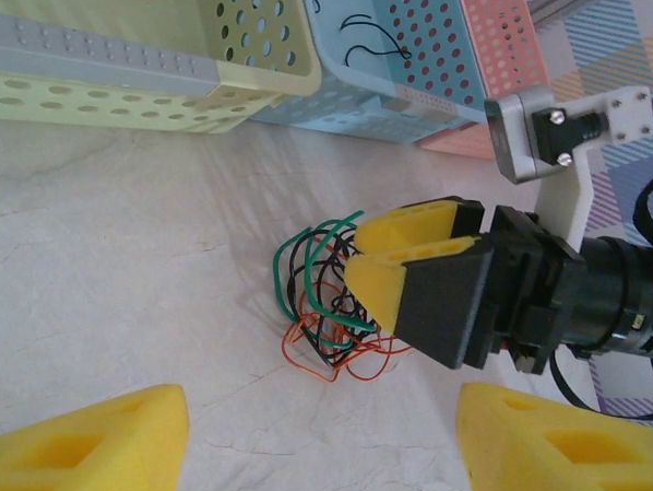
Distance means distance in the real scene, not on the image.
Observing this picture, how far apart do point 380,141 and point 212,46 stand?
0.175 m

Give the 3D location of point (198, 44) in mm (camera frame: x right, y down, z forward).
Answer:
(-81, -127, 267)

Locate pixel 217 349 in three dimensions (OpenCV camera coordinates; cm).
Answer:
(-6.0, 5.7, 23.5)

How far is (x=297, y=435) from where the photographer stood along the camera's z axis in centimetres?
25.8

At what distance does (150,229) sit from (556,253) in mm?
196

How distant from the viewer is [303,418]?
10.39 inches

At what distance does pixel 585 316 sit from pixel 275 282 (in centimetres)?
16.8

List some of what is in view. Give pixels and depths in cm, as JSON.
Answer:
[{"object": "knot", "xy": [319, 308], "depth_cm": 26.5}]

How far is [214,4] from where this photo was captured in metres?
0.264

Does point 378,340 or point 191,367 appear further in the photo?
point 378,340

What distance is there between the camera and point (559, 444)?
2.75 inches

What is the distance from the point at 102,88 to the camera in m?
0.175

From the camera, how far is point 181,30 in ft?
0.857

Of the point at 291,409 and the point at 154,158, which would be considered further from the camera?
the point at 291,409

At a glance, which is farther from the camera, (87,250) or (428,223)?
(428,223)

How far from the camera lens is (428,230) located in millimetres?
255

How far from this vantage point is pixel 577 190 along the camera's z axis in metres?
0.189

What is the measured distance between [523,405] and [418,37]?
1.305 ft
